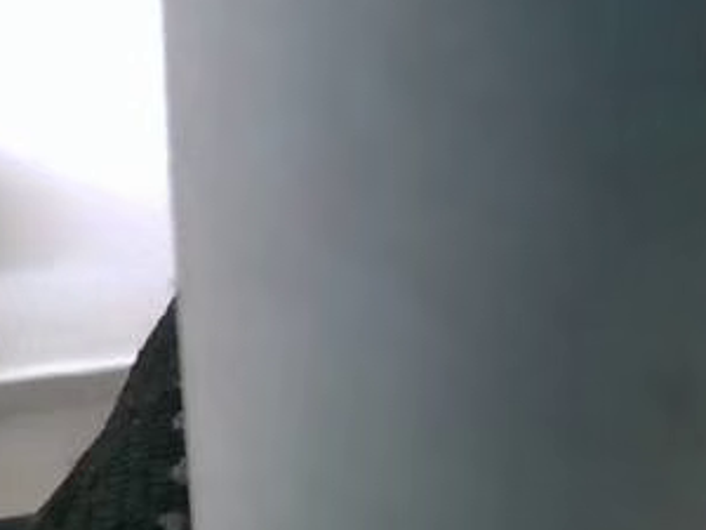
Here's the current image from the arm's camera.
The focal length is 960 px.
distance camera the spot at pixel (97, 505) 65 millimetres
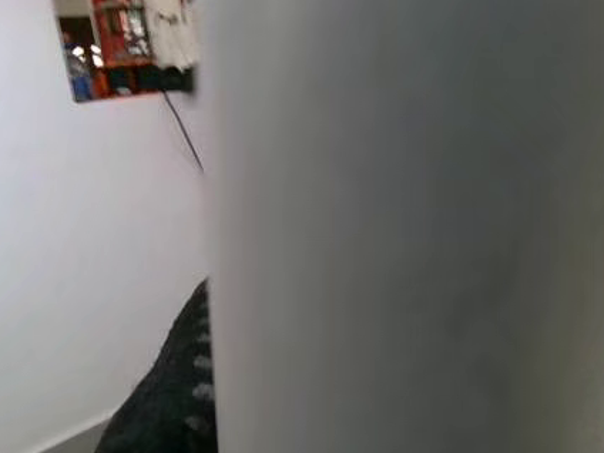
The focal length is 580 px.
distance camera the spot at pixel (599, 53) 45 millimetres
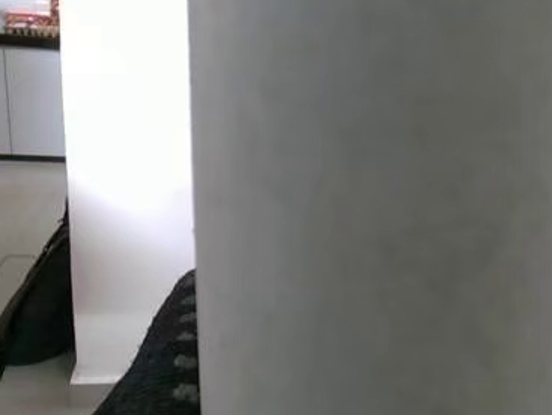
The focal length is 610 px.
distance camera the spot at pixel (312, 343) 55 millimetres
